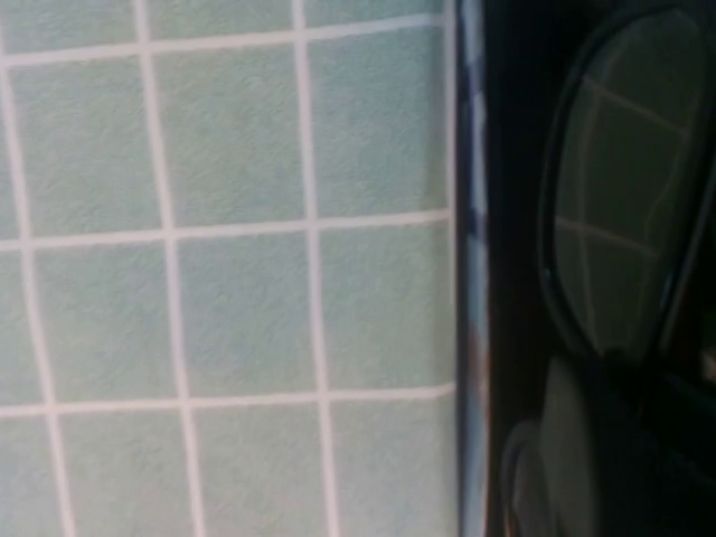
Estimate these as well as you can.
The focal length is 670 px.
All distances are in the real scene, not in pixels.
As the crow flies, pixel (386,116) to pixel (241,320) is 69 millimetres.
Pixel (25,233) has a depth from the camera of 189 millimetres.
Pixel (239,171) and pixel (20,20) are 70 millimetres apart.
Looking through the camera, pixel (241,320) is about 189 millimetres away.
